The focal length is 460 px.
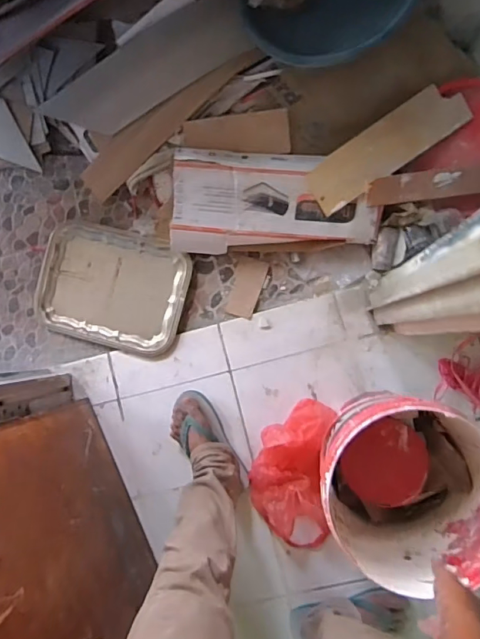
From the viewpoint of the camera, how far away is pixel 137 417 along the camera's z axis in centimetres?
121.6

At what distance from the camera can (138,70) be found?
3.664ft

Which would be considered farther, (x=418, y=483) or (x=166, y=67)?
(x=166, y=67)

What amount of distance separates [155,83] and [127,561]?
3.633ft

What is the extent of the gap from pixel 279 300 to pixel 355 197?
1.033 feet

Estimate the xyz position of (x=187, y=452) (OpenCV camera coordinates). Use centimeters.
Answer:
(-12.7, 32.3, 113.5)

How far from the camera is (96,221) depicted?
1.263 meters

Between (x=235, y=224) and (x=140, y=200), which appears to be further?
(x=140, y=200)

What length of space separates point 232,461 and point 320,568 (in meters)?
0.345

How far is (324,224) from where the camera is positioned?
112.7 cm

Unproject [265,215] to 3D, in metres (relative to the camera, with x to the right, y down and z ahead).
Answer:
(0.062, -0.251, 1.108)

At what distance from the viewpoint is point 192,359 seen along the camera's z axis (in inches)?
47.23

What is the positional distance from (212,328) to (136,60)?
0.691m

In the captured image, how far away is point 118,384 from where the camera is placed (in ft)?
4.009

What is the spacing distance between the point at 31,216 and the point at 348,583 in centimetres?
126.7

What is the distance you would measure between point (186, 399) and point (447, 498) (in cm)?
61.5

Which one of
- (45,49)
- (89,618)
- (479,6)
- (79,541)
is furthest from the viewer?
(45,49)

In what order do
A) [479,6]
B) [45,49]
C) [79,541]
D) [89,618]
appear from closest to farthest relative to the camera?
1. [89,618]
2. [79,541]
3. [479,6]
4. [45,49]

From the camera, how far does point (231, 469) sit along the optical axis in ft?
3.552

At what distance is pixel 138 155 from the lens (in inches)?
45.69

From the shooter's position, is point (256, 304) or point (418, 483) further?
point (256, 304)

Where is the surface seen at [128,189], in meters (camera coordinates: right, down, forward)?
(-0.297, -0.345, 1.218)

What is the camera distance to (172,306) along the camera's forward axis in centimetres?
120.2
